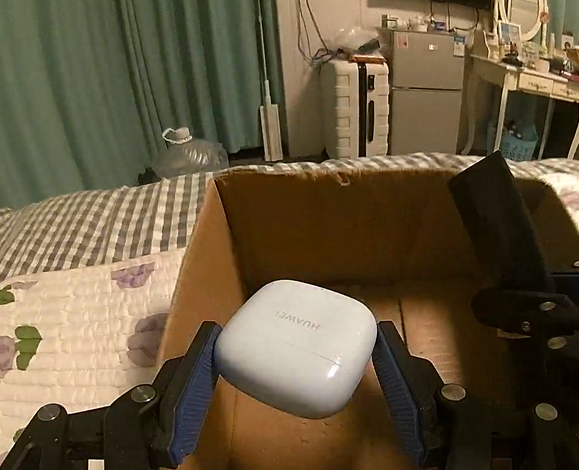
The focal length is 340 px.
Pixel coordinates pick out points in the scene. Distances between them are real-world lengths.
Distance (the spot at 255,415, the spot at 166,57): 2.05 m.
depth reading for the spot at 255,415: 0.19 m.
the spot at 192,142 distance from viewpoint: 1.38 m.
